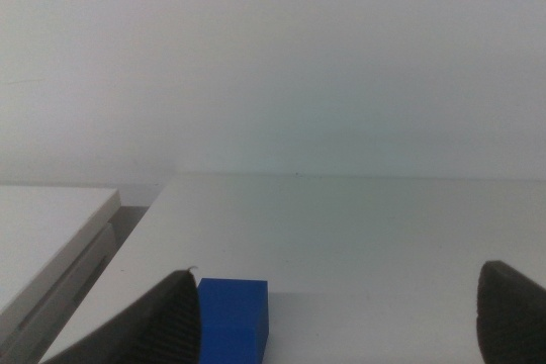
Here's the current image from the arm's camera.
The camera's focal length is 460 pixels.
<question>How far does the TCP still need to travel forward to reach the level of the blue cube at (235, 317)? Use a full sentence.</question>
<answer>The approach depth from the fingertips to the blue cube at (235, 317) is about 15.7 centimeters.</answer>
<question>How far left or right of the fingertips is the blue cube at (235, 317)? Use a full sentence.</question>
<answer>With respect to the gripper tips, the lateral displacement of the blue cube at (235, 317) is 6.3 centimeters to the left.</answer>
